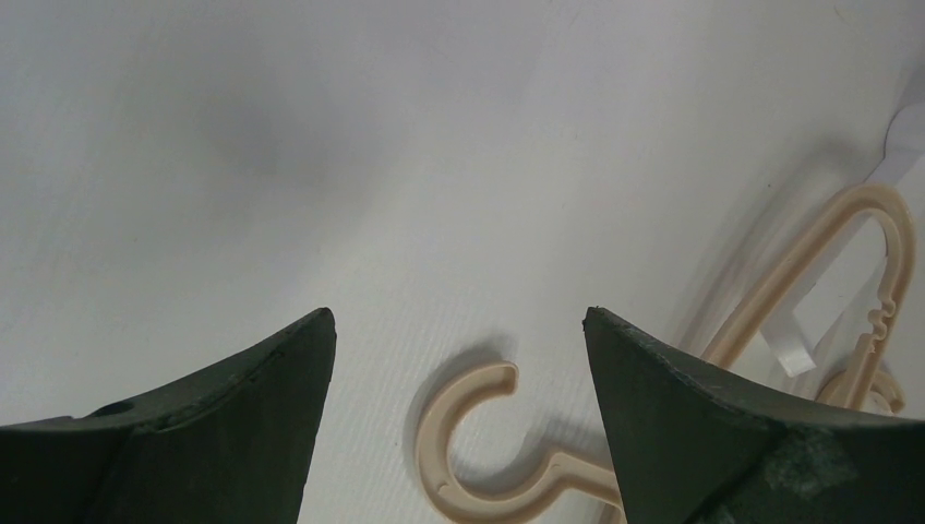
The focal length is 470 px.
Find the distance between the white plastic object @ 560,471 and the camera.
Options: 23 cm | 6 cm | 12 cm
23 cm
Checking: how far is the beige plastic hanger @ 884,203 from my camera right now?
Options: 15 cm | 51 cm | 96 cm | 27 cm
27 cm
